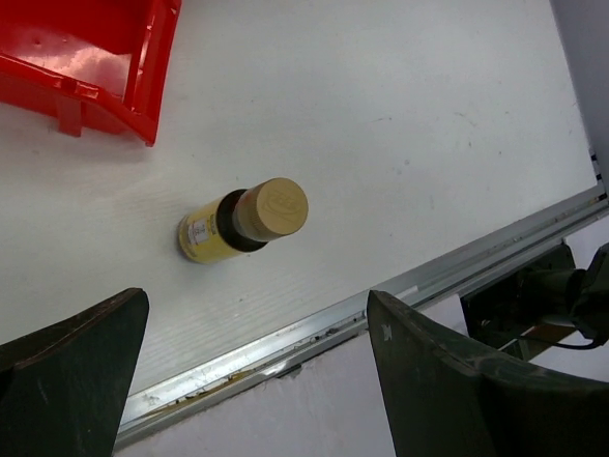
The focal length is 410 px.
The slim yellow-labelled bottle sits 8 cm from the gripper's fingertips.
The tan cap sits 5 cm from the gripper's fingertips.
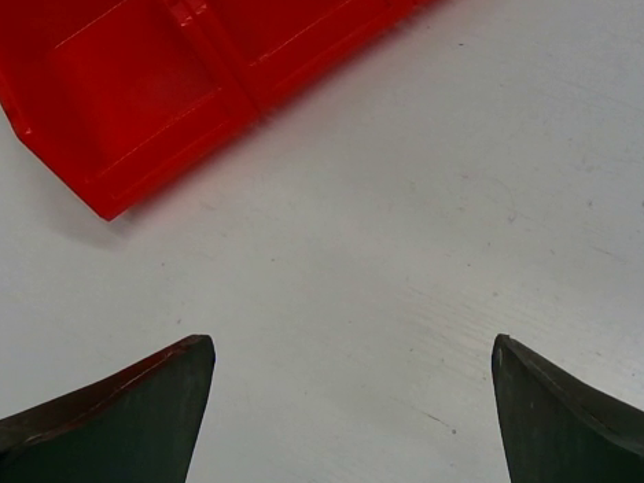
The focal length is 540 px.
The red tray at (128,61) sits 35 cm from the gripper's fingertips.
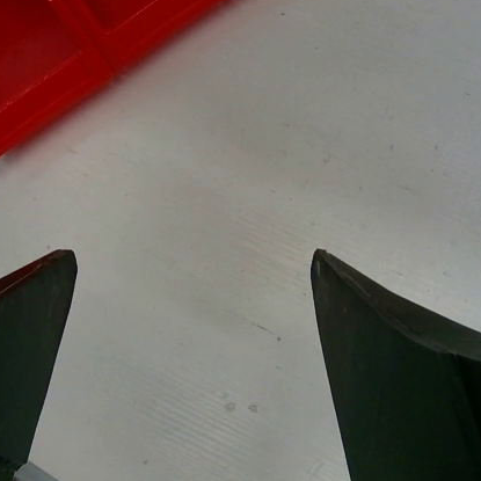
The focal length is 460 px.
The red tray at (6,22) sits 36 cm from the gripper's fingertips.
